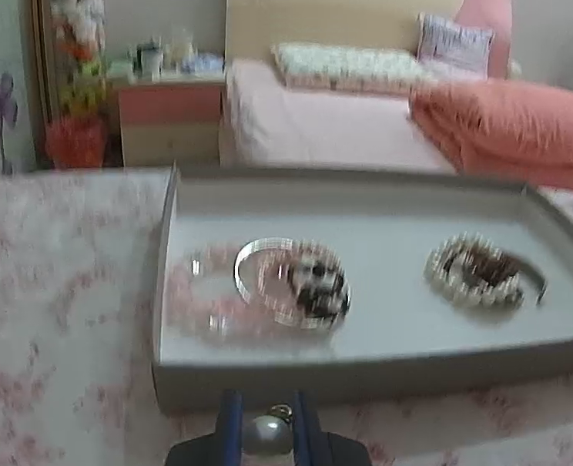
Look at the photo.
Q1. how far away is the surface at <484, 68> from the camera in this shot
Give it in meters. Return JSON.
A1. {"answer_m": 2.141}

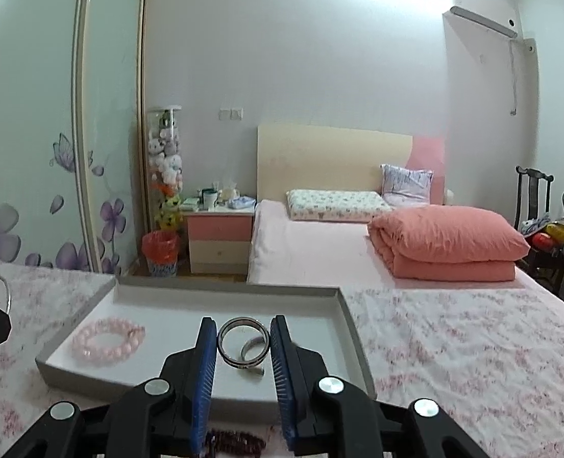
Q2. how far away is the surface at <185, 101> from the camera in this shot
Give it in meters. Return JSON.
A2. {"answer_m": 2.128}

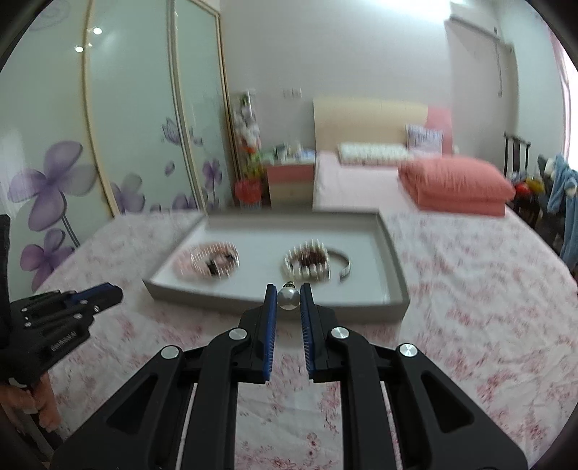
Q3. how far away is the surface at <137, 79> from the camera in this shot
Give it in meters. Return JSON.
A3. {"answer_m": 0.828}

